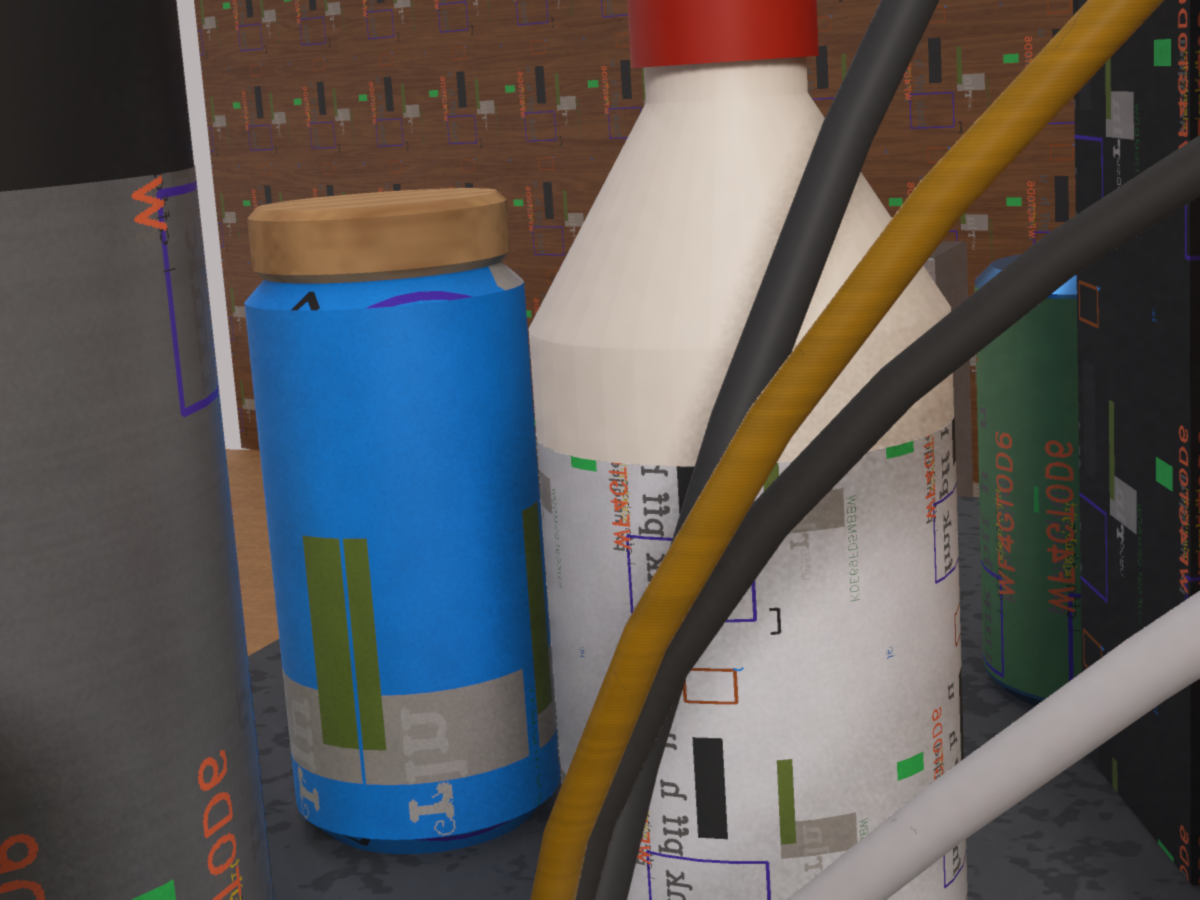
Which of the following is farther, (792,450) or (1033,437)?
(1033,437)

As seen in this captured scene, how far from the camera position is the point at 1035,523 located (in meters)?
0.452

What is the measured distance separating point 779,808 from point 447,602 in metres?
0.121

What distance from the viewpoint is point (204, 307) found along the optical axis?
0.254 meters

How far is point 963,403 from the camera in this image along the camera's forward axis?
356.5 cm

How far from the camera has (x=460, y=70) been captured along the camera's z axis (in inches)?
187.95

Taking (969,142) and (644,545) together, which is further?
(644,545)

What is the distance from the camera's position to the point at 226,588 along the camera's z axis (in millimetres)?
256

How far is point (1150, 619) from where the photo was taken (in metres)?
0.377

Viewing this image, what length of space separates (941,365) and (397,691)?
0.212m

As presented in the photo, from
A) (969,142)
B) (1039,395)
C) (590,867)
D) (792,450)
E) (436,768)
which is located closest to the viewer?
(969,142)

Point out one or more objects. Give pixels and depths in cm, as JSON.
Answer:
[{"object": "jar", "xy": [403, 515], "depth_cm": 38.2}]

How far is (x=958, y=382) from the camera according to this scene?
3518mm

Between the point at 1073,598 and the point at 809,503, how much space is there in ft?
0.845

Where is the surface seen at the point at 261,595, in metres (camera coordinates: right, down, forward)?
(-0.739, 0.318, 4.040)

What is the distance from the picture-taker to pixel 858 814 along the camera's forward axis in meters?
0.288

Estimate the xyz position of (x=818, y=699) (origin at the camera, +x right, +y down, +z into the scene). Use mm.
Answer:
(33, 38, 282)

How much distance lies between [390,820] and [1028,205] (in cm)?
351.5
